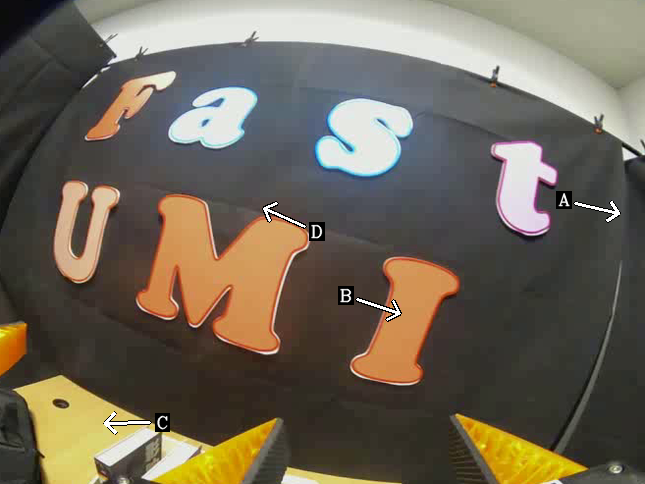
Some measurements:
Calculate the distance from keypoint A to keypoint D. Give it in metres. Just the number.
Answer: 0.945
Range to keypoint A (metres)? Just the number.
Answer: 0.593
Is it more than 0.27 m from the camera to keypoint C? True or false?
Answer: True
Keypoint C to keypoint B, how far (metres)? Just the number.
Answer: 0.846
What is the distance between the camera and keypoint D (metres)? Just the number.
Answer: 0.672
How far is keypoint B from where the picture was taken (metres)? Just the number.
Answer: 0.617
